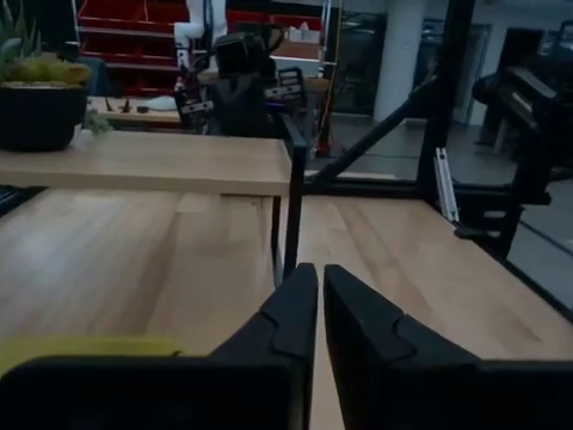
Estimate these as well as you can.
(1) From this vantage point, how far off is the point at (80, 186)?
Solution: 30.7 centimetres
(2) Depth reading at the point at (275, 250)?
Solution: 51.8 centimetres
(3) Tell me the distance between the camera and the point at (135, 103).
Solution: 207.7 centimetres
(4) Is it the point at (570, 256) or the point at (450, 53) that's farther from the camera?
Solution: the point at (570, 256)
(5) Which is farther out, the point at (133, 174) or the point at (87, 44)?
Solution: the point at (87, 44)
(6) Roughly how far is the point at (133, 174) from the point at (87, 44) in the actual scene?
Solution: 381.9 centimetres
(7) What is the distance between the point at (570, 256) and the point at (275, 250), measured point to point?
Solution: 250.1 centimetres
